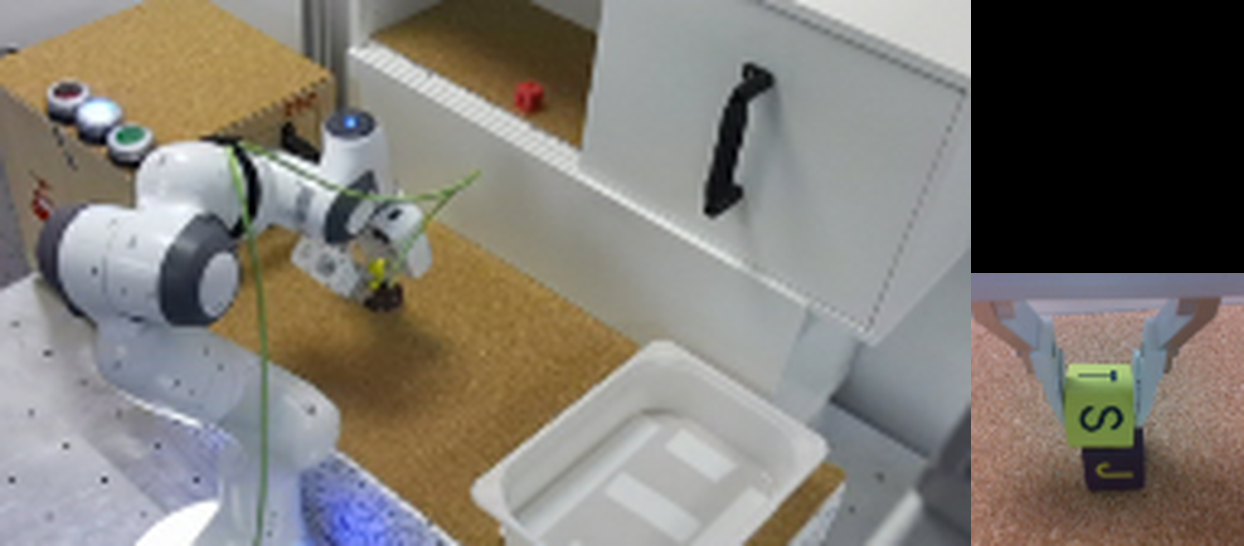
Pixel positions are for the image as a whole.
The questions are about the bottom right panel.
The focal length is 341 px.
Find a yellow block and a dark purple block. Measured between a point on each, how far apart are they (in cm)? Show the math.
Yellow block: pixel (1106, 401), depth ≈ 17.9 cm
Dark purple block: pixel (1108, 473), depth ≈ 19.9 cm
Difference across the image ≈ 4.1 cm
Depth difference = 19.9 − 17.9 = 2.0 cm
Distance = √(difference across the image² + depth difference²) = √(4.1² + 2.0²) = 4.6 cm
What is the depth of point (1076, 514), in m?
0.203
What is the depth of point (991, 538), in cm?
19.8
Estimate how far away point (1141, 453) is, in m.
0.195
